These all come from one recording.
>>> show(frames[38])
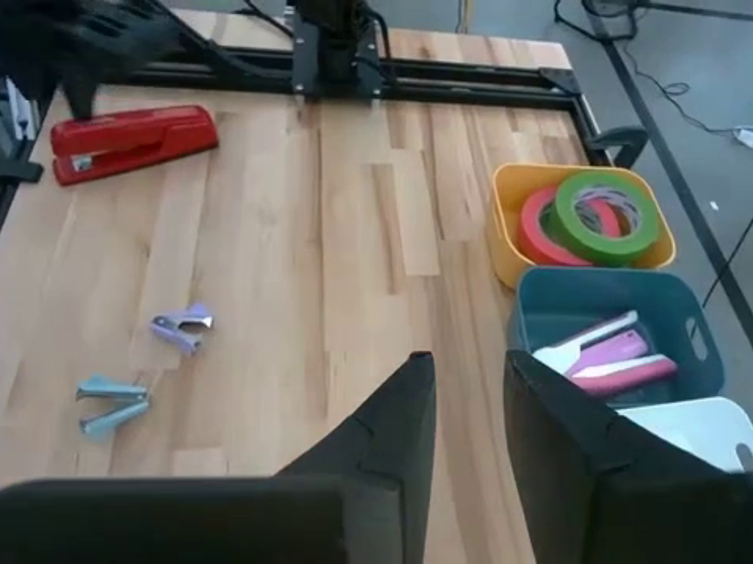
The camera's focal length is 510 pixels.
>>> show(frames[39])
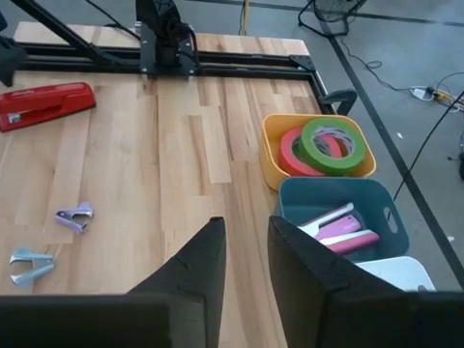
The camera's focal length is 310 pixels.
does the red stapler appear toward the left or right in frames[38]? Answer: left
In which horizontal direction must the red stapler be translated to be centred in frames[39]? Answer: right
